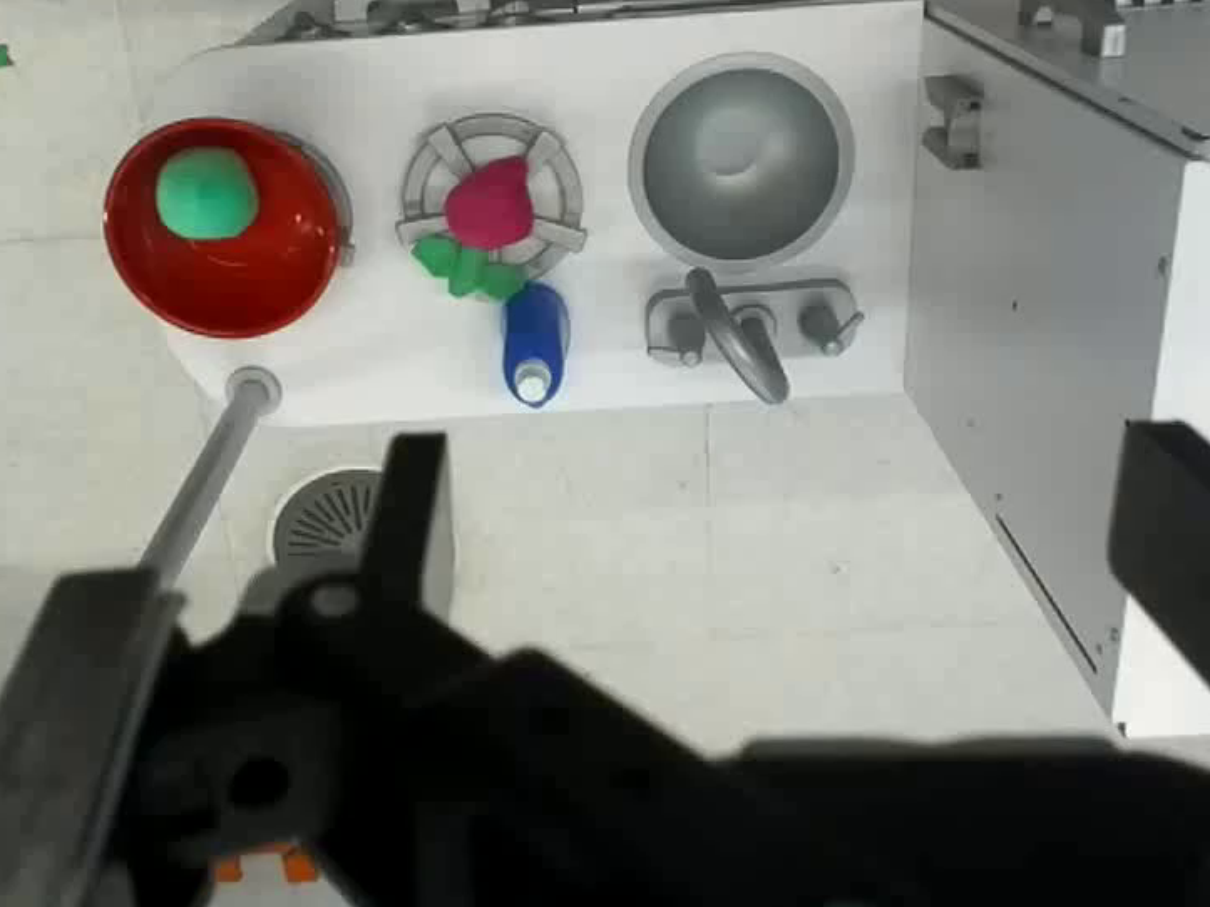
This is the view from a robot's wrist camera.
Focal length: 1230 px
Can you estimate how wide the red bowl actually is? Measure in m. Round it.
0.16
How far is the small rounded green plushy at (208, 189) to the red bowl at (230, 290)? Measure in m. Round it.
0.09
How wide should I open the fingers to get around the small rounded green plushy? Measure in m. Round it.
0.07
